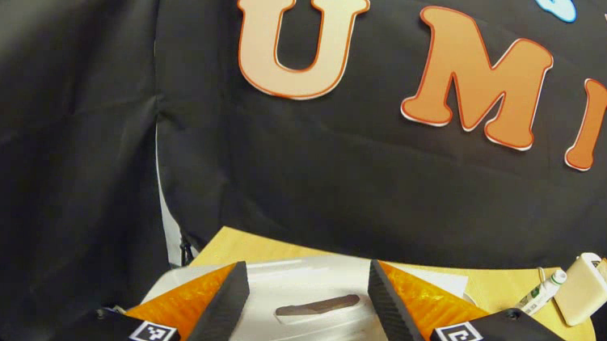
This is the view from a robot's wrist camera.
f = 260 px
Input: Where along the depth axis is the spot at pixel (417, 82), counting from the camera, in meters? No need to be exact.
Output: 0.46m
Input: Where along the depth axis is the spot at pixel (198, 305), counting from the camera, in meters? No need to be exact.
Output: 0.10m
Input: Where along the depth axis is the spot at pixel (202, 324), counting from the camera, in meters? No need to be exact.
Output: 0.08m
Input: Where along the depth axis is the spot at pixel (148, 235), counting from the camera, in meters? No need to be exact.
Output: 0.73m
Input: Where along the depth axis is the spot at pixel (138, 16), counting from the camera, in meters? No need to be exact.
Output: 0.48m
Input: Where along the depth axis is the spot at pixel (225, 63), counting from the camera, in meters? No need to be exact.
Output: 0.61m
